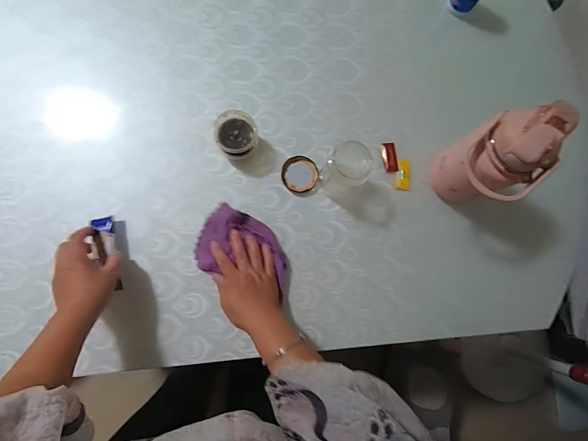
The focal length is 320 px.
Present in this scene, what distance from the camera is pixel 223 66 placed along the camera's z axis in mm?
596

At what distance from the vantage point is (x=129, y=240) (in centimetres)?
53.9

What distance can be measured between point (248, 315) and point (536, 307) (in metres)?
0.521

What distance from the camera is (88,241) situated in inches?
19.96

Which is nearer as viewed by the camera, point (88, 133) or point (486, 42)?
point (88, 133)

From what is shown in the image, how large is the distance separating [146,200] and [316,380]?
0.397m

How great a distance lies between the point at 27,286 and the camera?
52.2 centimetres

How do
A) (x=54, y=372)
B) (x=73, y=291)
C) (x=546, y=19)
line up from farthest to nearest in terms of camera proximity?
(x=546, y=19) > (x=73, y=291) > (x=54, y=372)

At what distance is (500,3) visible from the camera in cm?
64.3

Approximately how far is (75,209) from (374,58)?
1.985ft

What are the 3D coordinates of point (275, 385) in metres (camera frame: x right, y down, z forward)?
(-0.023, 0.208, 0.401)

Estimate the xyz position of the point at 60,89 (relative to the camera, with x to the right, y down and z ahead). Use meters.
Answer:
(-0.394, -0.220, 0.557)

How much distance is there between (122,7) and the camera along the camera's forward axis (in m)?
0.578

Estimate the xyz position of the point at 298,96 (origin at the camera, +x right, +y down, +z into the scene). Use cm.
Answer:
(0.8, -22.7, 60.0)

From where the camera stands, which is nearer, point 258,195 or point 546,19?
point 258,195

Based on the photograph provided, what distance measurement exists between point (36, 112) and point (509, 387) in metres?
1.779

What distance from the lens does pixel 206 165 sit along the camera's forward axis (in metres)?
0.567

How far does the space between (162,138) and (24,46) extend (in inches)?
10.44

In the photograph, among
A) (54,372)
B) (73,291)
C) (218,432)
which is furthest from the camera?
(73,291)

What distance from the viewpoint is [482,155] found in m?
0.453

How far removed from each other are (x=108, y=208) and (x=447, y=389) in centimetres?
103.3

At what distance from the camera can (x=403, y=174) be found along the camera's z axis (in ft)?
1.948
